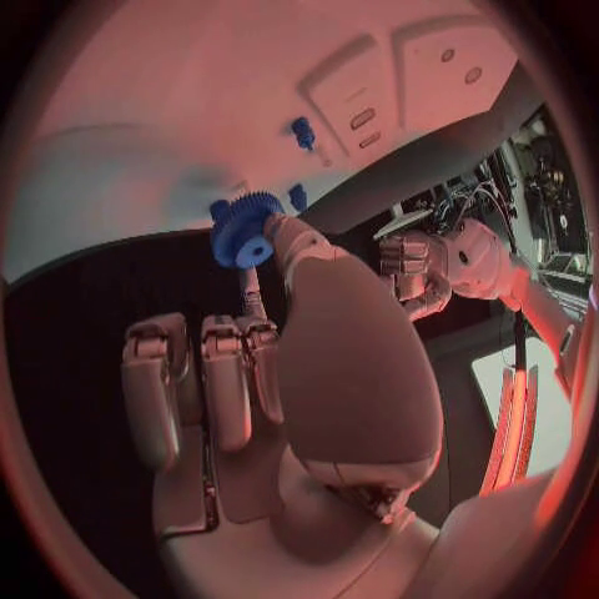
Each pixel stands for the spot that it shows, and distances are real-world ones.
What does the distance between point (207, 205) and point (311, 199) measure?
0.157 m

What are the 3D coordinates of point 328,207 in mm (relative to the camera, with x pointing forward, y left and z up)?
(314, -68, 146)

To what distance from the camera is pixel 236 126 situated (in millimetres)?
84

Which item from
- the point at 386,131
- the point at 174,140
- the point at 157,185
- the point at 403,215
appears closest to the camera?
the point at 174,140

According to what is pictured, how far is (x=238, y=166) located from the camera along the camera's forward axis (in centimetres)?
12.1

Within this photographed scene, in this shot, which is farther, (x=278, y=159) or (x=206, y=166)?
(x=278, y=159)

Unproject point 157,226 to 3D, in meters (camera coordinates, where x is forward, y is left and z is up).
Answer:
(0.127, 0.135, 0.057)

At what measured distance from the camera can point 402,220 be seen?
120.6 centimetres

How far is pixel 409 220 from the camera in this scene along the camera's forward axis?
1145 mm

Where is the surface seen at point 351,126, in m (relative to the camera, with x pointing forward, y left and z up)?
(0.109, -0.048, 0.117)

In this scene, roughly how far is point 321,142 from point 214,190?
106 mm

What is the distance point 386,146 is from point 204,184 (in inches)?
8.03

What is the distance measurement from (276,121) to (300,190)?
0.331 feet

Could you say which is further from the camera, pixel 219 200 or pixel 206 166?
pixel 219 200

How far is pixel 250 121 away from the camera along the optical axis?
0.085m

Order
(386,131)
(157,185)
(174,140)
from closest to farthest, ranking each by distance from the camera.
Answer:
(174,140) → (157,185) → (386,131)

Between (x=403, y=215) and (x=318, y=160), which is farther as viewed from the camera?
(x=403, y=215)

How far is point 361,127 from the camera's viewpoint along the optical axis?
113 millimetres

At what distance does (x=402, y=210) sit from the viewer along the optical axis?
126.8cm

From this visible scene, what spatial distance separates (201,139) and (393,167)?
28.3 centimetres

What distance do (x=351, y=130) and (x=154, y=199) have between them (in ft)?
0.561

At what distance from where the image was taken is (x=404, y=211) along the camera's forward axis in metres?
1.289

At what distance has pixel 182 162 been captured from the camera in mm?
87
